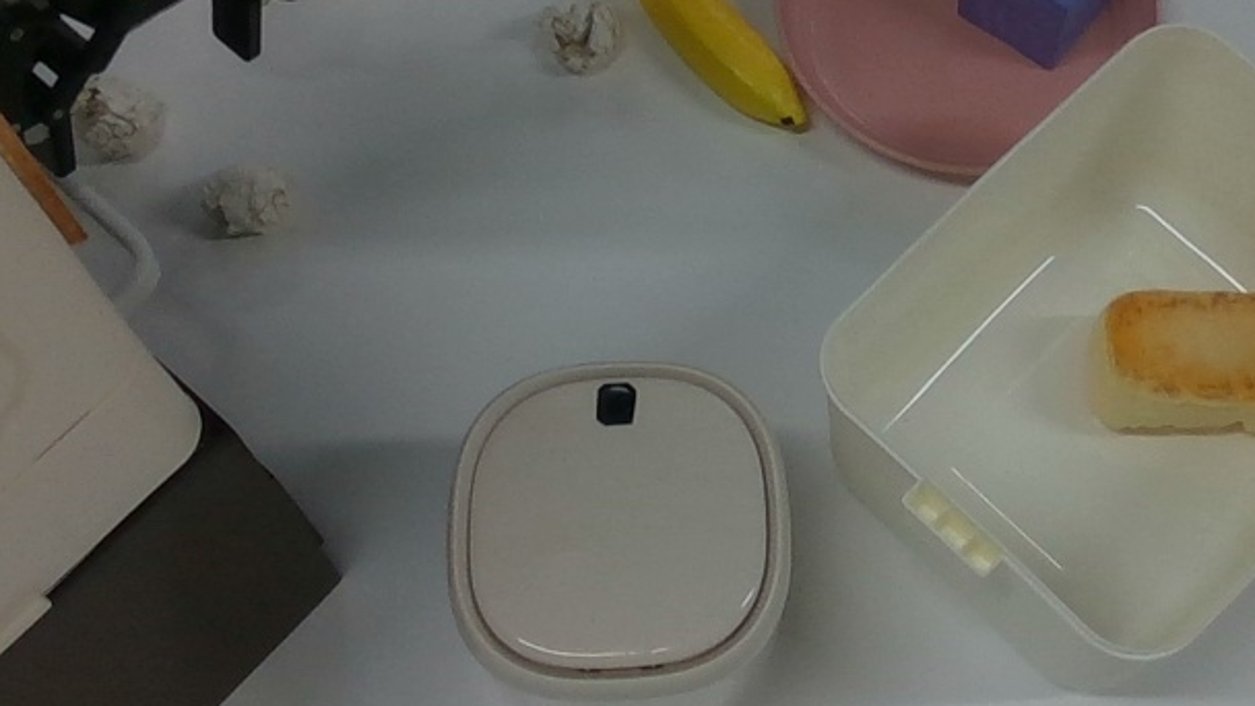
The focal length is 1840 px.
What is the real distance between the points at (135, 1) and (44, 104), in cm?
5.4
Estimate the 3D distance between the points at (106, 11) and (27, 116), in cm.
5.4
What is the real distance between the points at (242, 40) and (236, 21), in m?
0.009
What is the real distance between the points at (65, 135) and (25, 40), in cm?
6.8
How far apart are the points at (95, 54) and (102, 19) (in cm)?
1.4
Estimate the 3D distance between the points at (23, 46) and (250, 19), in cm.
12.0
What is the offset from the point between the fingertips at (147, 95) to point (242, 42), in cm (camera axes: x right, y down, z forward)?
3.3, -2.3, 1.7
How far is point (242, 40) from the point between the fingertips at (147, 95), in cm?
4.4
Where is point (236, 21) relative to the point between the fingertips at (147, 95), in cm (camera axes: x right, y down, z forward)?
3.3, -3.1, 1.0
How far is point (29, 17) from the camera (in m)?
0.646
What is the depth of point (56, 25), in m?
0.680
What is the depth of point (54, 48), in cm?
67.1
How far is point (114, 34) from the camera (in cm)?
67.0
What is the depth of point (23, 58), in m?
0.645
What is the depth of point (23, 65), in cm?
64.7
